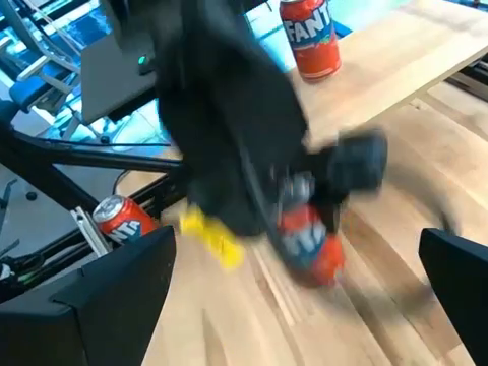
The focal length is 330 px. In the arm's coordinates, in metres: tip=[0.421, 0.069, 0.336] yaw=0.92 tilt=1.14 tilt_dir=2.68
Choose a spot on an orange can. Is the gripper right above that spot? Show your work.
Orange can: pixel (309, 40)
Going straight down, the gripper lands: below the picture
Gap right in the picture ≈ -0.007 m
Gap up in the picture ≈ 0.379 m
Picture right, in the arm's axes = (cos(yaw), sin(yaw)) = (cos(0.92), sin(0.92)) = (0.606, 0.796)
Picture up, in the arm's axes = (-sin(yaw), cos(yaw)) = (-0.796, 0.606)
Move = gap right · picture right + gap up · picture up = -0.007 · (0.606, 0.796) + 0.379 · (-0.796, 0.606) = (-0.306, 0.224) m
Goal = tip + move = (0.421, 0.069) + (-0.306, 0.224) = (0.115, 0.293) m
Length of the move = √((-0.306)² + 0.224²) = 0.379 m
Lined up (within 0.02 m)? 0.379 ≥ 0.02, so no
